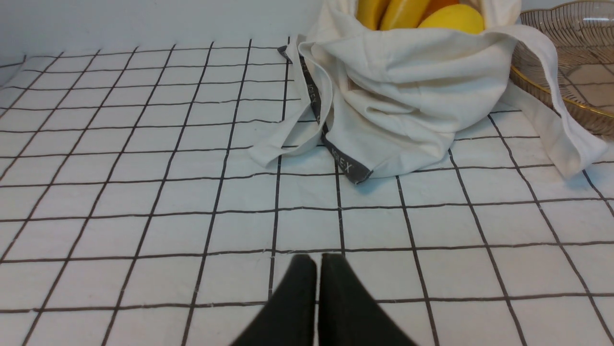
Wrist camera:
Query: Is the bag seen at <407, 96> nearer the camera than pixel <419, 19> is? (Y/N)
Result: Y
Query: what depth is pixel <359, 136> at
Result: 35.2 cm
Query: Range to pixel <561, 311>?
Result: 25.2 cm
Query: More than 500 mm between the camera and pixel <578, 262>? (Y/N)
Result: N
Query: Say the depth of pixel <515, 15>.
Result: 39.1 cm
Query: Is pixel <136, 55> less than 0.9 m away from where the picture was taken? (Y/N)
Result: Y
